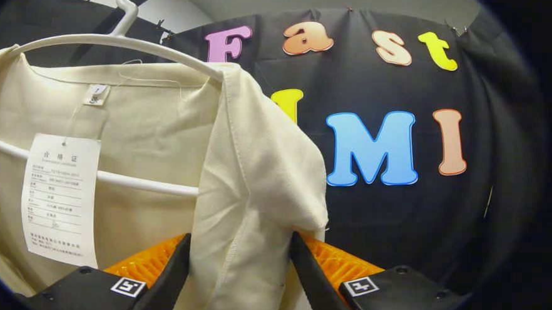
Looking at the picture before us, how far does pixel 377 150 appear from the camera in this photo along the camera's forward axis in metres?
0.617

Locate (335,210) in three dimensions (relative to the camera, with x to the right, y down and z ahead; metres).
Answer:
(0.204, 0.209, 0.623)

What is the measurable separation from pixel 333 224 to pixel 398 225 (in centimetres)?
24.6

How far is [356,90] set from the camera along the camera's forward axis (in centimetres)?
66.1

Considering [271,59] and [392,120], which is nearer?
[392,120]

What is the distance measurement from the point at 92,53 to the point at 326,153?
4.313 feet

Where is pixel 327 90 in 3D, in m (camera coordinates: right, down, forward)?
(0.195, -0.266, 0.687)

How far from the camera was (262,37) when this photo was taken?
2.561 feet

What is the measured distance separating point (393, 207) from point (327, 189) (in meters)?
0.255

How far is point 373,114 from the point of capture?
0.638m

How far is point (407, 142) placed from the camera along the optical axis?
1.943ft

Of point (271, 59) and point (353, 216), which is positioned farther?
point (271, 59)

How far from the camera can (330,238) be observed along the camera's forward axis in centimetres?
61.2

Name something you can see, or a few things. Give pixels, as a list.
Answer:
- white plastic hanger (104, 41)
- white paper tag (60, 197)

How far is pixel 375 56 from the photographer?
65.1 centimetres

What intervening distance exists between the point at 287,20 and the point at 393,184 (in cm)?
91.8

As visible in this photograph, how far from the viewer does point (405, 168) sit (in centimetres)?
58.4
